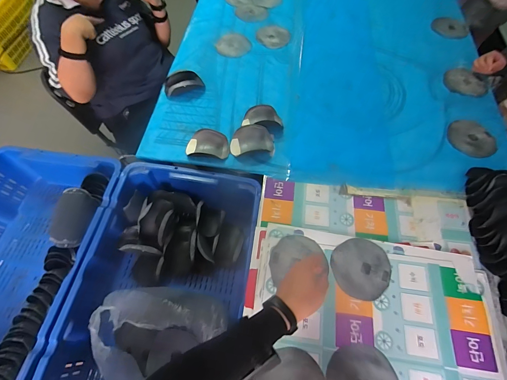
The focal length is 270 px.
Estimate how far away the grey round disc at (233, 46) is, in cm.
112.8
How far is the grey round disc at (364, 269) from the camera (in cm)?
67.5
